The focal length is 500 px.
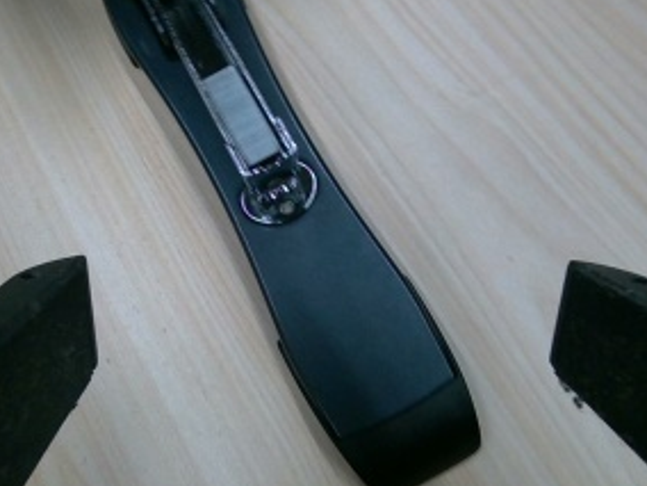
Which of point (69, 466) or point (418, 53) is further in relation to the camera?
point (418, 53)

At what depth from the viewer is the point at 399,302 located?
0.540ft

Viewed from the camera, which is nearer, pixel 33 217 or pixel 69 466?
pixel 69 466

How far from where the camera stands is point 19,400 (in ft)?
0.21

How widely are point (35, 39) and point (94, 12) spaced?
0.03m

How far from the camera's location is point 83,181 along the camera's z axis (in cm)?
19.5

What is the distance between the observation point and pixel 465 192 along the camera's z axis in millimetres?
190

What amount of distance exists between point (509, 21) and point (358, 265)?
0.395ft

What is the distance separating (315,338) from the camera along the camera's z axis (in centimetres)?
16.3

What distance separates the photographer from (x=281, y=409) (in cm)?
17.3

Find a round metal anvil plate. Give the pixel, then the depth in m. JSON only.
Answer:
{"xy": [281, 195], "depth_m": 0.173}

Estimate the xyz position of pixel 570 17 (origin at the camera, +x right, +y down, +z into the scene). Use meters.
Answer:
(0.097, -0.089, 0.205)

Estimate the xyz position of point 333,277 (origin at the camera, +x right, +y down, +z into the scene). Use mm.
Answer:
(3, 12, 167)

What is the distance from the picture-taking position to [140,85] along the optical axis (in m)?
0.20

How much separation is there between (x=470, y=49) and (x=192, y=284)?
5.65 inches

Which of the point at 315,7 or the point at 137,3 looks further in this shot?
the point at 315,7

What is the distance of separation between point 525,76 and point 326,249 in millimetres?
106

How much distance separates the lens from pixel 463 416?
15.8 cm
